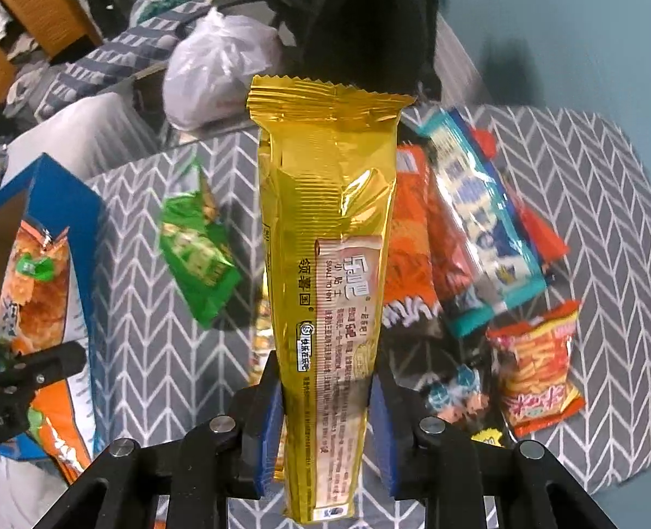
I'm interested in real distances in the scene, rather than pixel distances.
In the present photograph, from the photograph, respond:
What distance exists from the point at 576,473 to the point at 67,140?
1.435 meters

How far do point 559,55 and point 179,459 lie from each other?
62.0cm

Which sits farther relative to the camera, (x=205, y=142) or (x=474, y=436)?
(x=205, y=142)

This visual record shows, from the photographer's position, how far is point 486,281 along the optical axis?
205 millimetres

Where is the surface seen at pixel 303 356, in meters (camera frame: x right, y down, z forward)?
(-0.007, 0.028, 0.098)

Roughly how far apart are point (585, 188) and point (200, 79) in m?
0.624

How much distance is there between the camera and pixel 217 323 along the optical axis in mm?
274

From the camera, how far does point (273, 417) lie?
0.279 ft

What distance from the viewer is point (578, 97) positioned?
0.346m

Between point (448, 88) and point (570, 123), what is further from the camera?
point (448, 88)

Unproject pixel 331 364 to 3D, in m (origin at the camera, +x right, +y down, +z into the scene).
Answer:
(0.002, 0.031, 0.100)

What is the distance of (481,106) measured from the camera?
1.003 feet

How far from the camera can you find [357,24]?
0.378 metres

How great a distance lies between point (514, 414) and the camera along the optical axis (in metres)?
0.186

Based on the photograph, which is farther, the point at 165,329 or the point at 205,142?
the point at 205,142

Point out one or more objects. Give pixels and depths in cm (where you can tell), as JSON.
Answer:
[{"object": "green bag", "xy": [196, 247], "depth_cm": 23.4}, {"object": "long gold packet", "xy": [326, 263], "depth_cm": 9.2}, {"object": "box", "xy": [68, 198], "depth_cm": 29.1}, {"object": "grey chevron cloth", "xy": [612, 187]}, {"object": "teal packet", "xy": [481, 231], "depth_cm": 20.7}, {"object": "orange bag", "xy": [408, 252], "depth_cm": 19.3}]

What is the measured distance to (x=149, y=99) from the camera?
4.541ft

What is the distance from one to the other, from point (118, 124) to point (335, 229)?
129.6cm
